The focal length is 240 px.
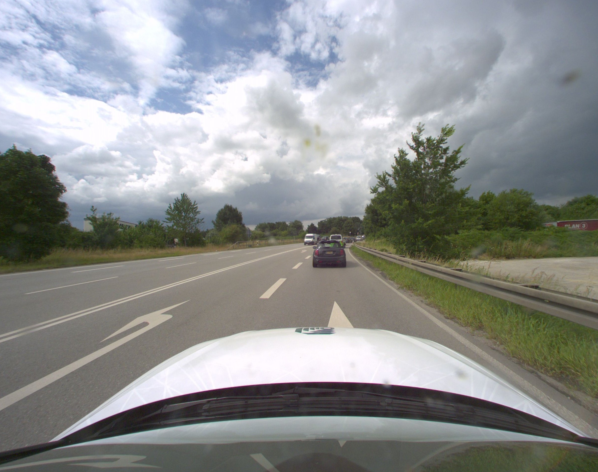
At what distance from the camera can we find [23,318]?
5082mm

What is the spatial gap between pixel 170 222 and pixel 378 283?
39.8 m

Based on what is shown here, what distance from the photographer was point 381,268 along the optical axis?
10683 mm

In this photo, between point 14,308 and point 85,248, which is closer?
point 14,308

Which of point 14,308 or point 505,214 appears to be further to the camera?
point 505,214

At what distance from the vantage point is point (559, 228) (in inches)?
1280

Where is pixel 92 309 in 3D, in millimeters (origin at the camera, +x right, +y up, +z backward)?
(-4592, -1613, -5616)

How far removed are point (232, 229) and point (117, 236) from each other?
22.7 metres

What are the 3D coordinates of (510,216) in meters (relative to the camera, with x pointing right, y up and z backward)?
(35.59, 3.14, -38.35)

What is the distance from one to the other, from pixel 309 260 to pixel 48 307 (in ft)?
40.0

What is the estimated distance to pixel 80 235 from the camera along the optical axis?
94.6 ft

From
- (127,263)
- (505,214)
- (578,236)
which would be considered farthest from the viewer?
(505,214)

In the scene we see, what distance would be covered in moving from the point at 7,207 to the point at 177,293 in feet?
64.4

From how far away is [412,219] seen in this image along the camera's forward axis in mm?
14456

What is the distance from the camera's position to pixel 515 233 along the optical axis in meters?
31.8

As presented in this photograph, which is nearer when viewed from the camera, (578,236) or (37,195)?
(37,195)

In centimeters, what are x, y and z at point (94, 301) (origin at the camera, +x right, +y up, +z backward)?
(-521, -164, -642)

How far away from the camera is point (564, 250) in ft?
94.4

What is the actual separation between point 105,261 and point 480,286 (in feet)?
77.8

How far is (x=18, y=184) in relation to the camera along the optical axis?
57.9 ft

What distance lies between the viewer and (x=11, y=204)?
1721cm

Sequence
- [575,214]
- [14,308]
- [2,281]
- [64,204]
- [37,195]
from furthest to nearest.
[575,214]
[64,204]
[37,195]
[2,281]
[14,308]

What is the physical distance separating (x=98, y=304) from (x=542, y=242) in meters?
44.3
